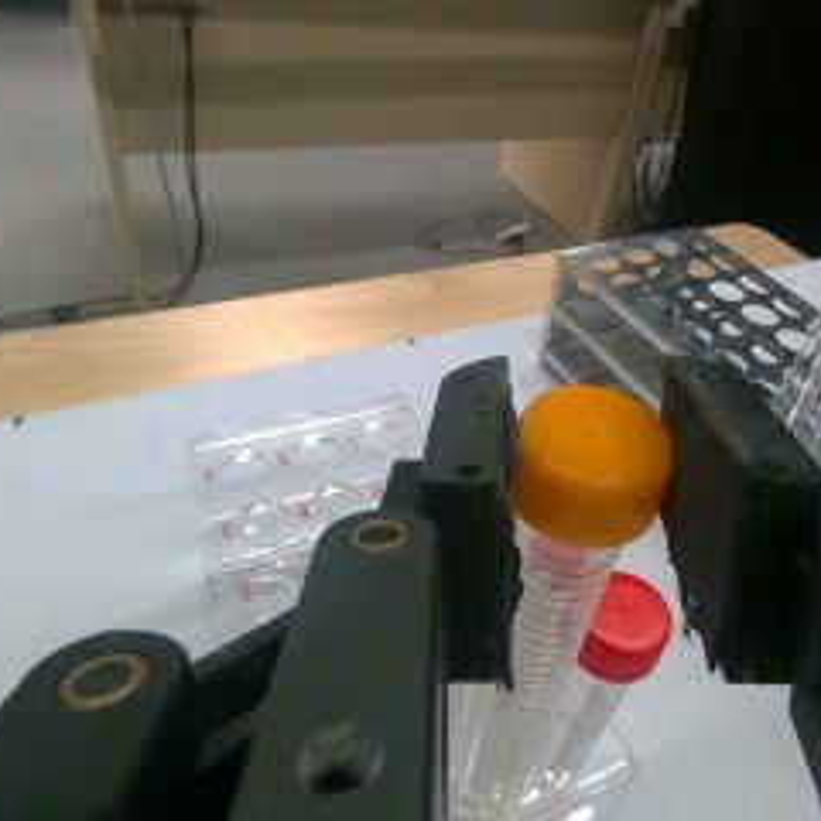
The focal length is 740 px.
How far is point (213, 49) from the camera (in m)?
1.312
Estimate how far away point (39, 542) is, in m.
0.290
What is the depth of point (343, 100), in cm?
148.4
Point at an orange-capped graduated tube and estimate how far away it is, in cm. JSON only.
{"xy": [586, 487], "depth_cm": 9.3}
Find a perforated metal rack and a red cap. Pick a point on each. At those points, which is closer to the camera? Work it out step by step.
Perforated metal rack: pixel (658, 292), depth ≈ 37.0 cm
Red cap: pixel (627, 637), depth ≈ 14.7 cm
Comparison: 14.7 < 37.0
Closer: red cap
